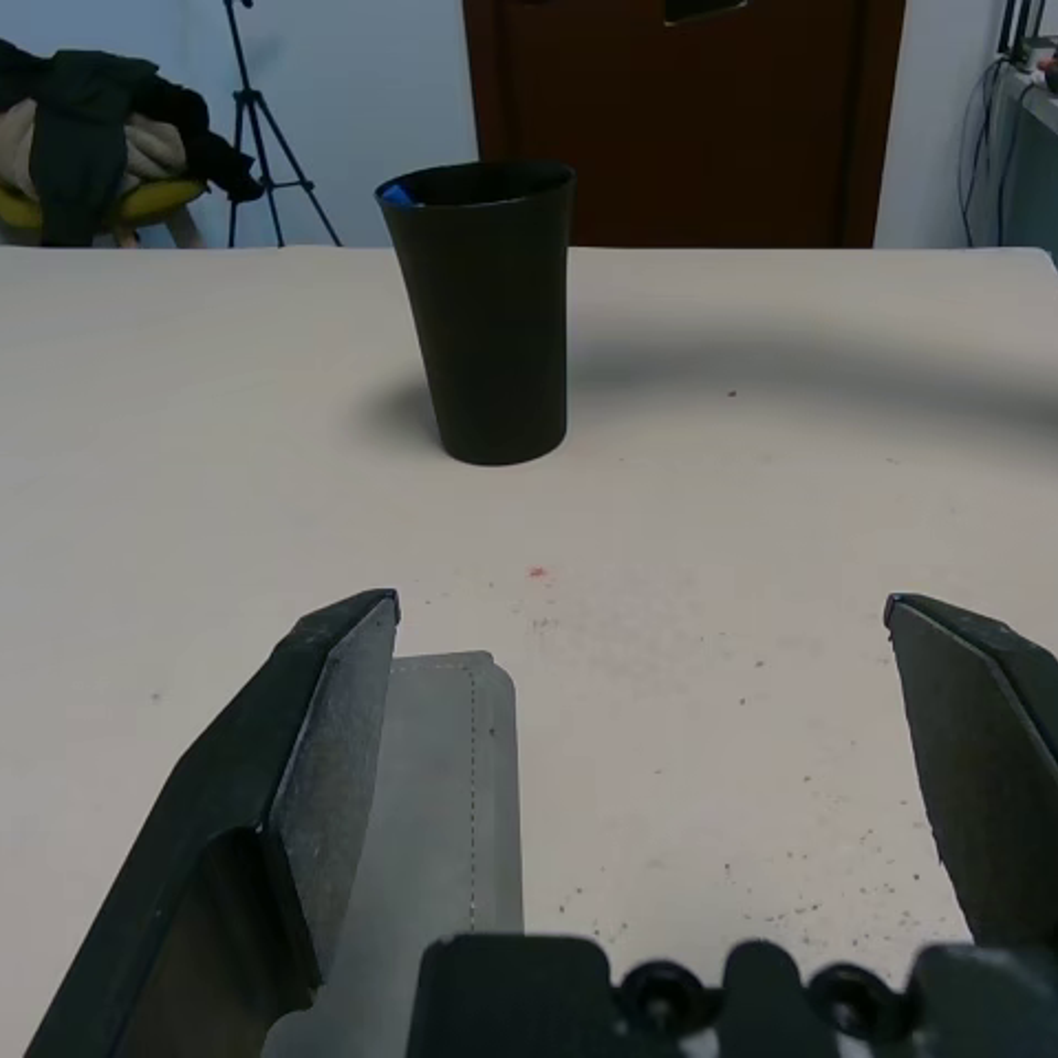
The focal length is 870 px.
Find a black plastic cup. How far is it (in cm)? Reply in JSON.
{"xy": [479, 230], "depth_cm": 31.9}
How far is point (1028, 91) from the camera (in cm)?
145.0
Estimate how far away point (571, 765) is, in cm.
24.2
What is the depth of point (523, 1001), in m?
0.055
